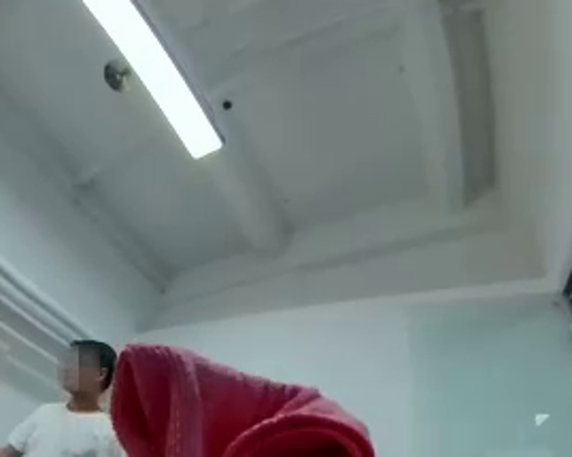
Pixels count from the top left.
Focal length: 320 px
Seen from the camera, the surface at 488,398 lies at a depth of 1239 millimeters.
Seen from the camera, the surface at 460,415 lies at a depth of 1221 millimeters.
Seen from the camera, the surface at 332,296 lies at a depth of 2134 millimeters.
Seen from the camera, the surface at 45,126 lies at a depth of 2211 millimeters.
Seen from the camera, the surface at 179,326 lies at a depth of 2479 millimeters.
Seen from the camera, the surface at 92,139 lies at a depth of 2313 millimeters.
